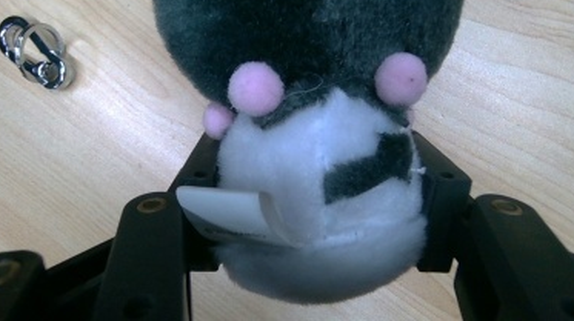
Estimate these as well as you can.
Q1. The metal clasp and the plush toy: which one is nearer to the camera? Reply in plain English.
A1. The nearer one is the plush toy.

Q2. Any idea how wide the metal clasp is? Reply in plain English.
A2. Roughly 1.1 in.

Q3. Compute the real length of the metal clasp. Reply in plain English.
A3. Looks like 1.9 in.

